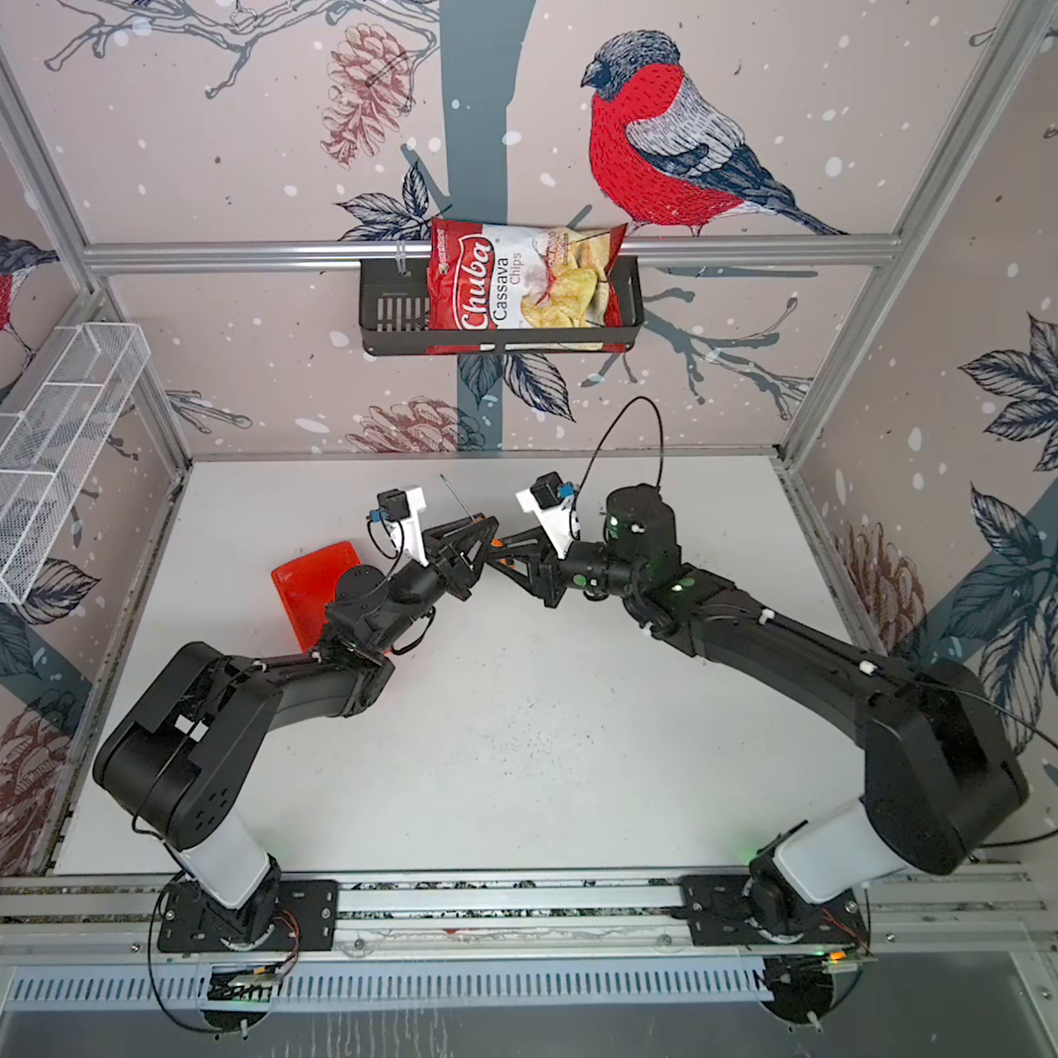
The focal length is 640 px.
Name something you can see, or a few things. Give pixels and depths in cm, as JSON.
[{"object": "white wire mesh basket", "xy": [49, 448], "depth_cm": 81.5}]
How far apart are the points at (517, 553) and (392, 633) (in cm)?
17.1
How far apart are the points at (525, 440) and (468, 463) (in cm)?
12.1
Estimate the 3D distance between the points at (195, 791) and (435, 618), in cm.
36.5
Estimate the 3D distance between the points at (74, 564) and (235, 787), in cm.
62.2
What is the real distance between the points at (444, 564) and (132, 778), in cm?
36.4
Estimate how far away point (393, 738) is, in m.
0.887
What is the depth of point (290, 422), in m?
1.227
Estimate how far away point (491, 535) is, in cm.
77.6
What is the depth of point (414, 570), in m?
0.746
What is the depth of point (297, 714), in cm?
58.4
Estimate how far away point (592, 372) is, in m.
1.156
